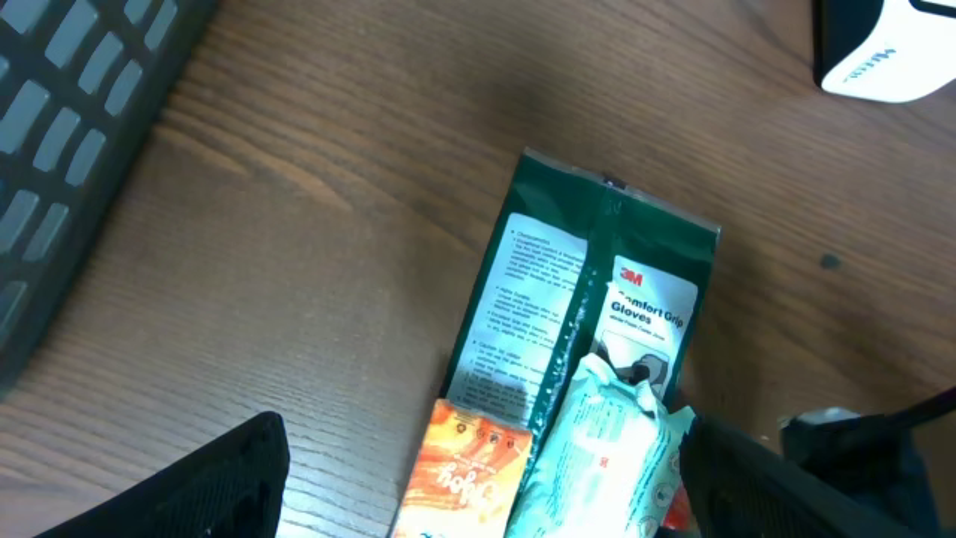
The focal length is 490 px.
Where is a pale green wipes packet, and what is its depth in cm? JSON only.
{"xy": [605, 475], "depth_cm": 24.5}
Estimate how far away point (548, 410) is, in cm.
26.7
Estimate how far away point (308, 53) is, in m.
0.29
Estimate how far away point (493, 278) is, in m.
0.28
